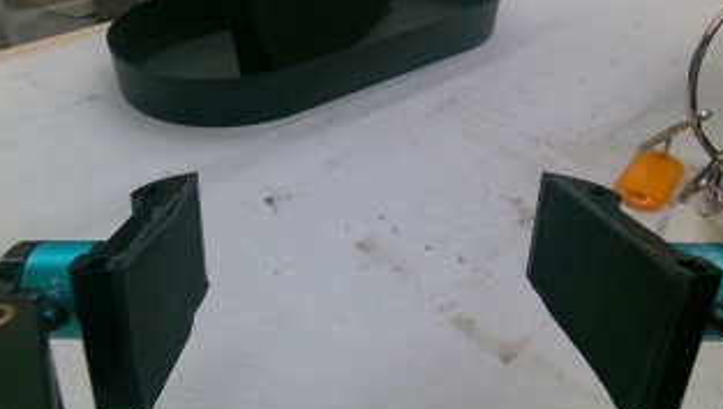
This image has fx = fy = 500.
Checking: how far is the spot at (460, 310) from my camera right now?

19.0 centimeters.

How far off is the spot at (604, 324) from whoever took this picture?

8.7 centimeters, roughly.

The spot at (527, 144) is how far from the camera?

It's roughly 27.5 centimeters from the lens.

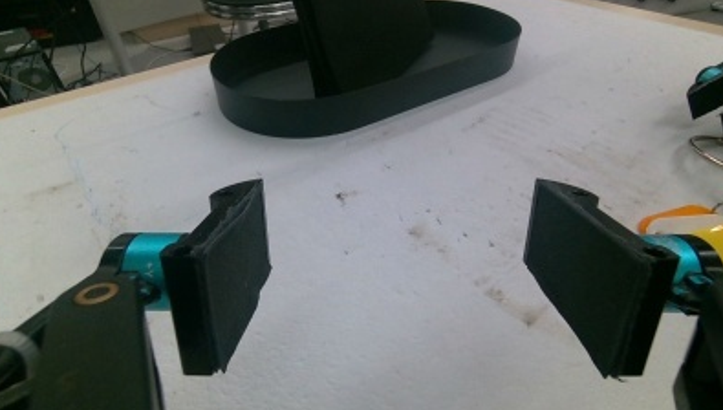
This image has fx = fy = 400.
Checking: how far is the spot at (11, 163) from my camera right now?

26.9 centimeters.

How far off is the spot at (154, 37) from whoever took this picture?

221.0 centimeters, roughly.

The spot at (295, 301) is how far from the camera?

It's roughly 18.3 centimeters from the lens.

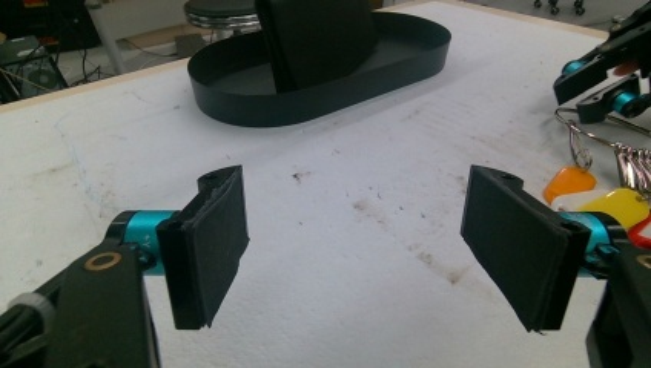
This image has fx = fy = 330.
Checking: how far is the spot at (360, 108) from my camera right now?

30.8 centimeters.

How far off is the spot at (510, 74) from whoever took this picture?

36.2 centimeters, roughly.

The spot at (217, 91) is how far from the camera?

It's roughly 27.0 centimeters from the lens.

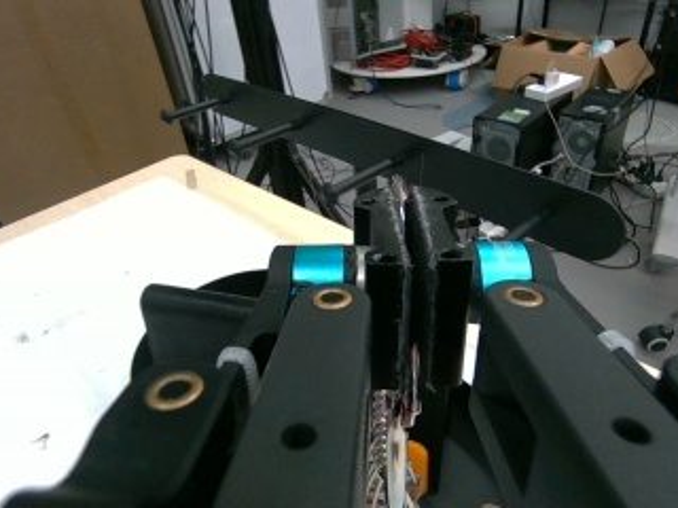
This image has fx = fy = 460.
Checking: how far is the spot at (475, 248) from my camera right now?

9.2 centimeters.

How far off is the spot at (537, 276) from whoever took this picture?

8.6 centimeters, roughly.

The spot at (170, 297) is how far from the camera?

It's roughly 27.8 centimeters from the lens.

